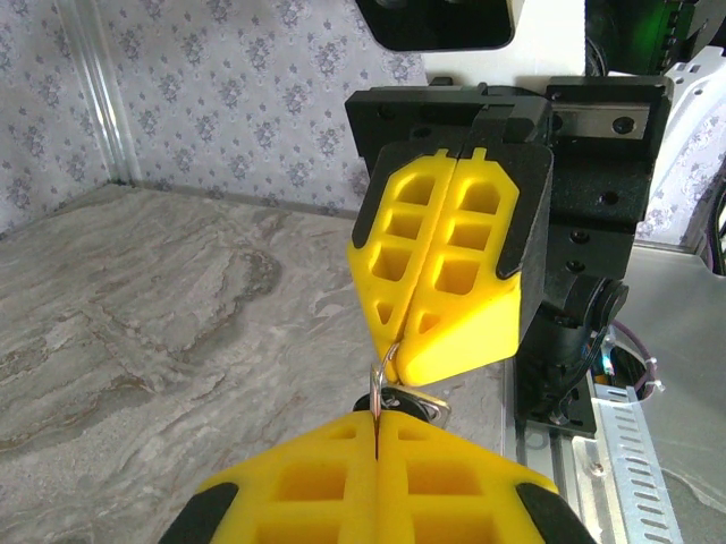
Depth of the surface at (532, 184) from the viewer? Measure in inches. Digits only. 5
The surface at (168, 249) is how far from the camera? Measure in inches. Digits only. 25
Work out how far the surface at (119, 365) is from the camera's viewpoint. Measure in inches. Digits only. 17
